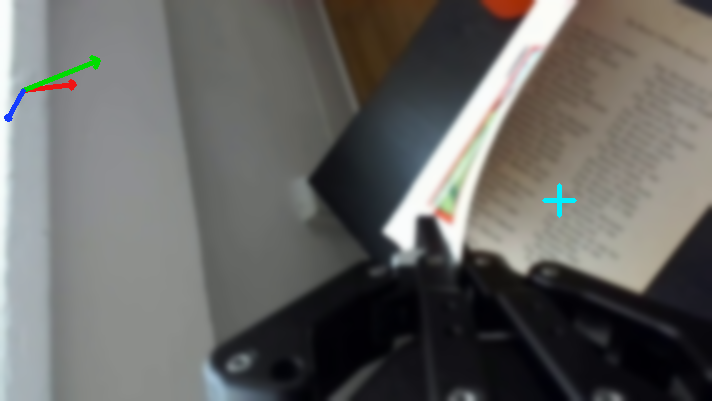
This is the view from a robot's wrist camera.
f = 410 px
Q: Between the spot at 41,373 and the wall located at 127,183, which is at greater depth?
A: The wall located at 127,183.
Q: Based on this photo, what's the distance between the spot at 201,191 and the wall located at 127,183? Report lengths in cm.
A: 16.9 cm.
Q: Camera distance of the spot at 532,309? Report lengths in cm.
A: 9.7 cm.
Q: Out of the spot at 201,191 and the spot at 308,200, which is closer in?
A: The spot at 201,191.
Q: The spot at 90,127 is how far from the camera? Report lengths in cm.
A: 36.4 cm.
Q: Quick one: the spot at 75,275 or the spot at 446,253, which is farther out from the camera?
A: The spot at 75,275.
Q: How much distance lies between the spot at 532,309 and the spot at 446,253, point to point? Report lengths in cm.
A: 4.1 cm.
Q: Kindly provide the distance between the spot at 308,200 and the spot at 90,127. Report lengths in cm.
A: 37.3 cm.
